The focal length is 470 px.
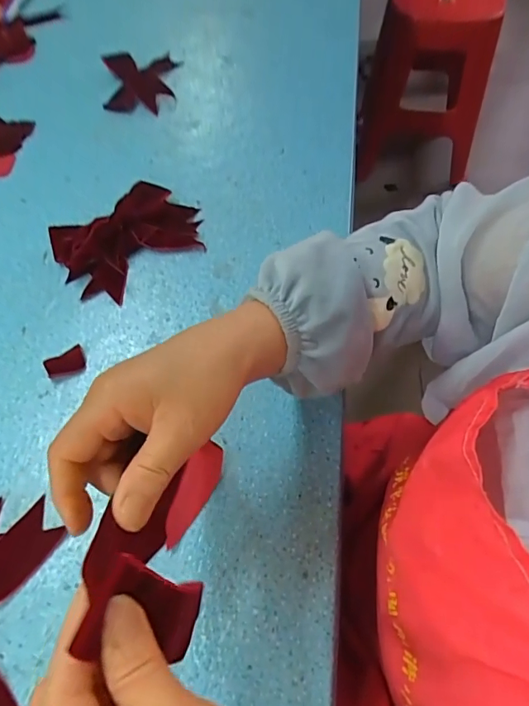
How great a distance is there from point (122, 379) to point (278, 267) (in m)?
0.125

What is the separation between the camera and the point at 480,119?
4.297 feet

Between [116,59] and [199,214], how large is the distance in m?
0.328

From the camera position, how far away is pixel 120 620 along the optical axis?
195mm

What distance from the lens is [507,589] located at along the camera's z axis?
0.714 feet

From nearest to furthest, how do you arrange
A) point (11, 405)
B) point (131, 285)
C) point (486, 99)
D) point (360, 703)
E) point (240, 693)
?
point (240, 693), point (360, 703), point (11, 405), point (131, 285), point (486, 99)

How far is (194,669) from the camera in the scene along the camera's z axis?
1.020 feet

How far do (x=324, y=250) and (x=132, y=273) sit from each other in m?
0.238

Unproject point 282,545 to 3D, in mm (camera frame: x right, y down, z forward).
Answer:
(13, 140, 346)

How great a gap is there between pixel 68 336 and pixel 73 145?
0.921 feet

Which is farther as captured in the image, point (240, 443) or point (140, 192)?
point (140, 192)

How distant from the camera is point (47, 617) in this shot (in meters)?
0.328

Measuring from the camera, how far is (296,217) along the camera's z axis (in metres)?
0.509

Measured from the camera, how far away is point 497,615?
22.1 cm

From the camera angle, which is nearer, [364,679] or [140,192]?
[364,679]

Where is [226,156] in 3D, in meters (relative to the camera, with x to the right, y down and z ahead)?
(-0.046, -0.235, 0.566)

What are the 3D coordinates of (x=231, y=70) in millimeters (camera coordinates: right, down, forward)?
(-46, -394, 661)

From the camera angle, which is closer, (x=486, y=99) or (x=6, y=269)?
(x=6, y=269)

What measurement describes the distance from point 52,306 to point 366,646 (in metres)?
0.411

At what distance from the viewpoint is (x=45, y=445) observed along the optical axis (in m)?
0.387

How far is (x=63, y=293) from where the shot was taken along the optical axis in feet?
1.528

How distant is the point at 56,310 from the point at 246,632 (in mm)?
327

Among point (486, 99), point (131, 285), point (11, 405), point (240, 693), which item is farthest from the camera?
point (486, 99)
